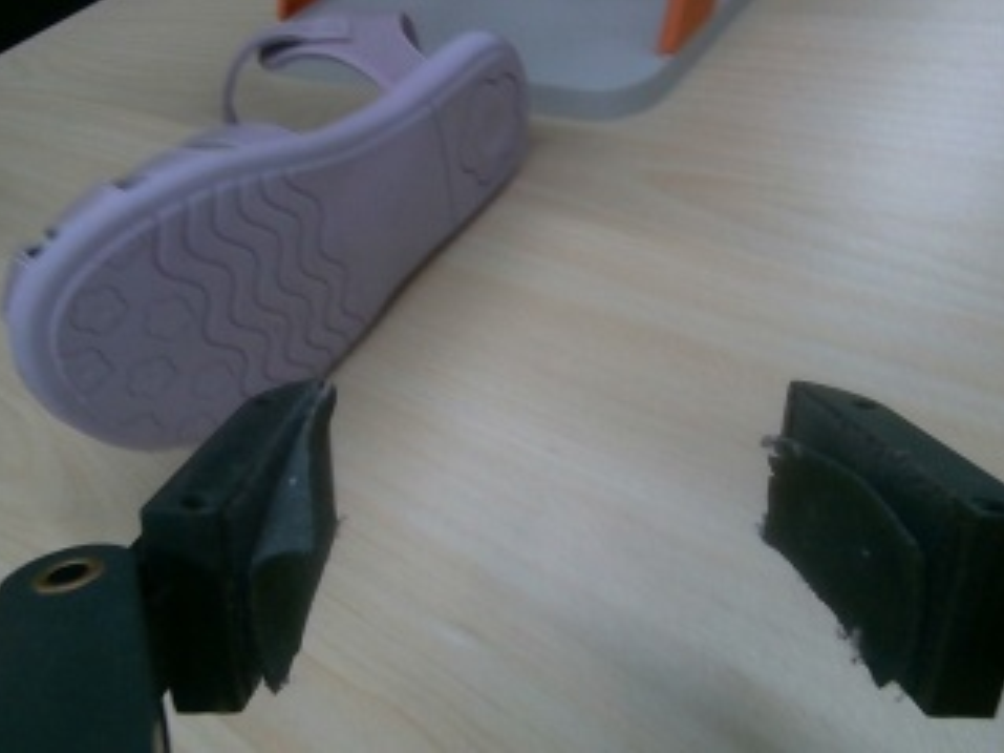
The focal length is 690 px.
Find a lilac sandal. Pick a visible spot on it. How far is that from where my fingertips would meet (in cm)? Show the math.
Where the fingertips would meet: pixel (544, 414), depth ≈ 11.2 cm
Lilac sandal: pixel (199, 288), depth ≈ 15.8 cm
Ahead = object depth - fingertip depth = 15.8 - 11.2 = 4.6 cm
Right of the fingertips ≈ -7.6 cm
Down from the fingertips ≈ -2.7 cm
Total distance = √(ahead² + right² + down²) = √(4.6² + (-7.6)² + (-2.7)²) = 9.3 cm
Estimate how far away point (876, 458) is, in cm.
7.6
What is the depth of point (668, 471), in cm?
16.0
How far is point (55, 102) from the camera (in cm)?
41.2
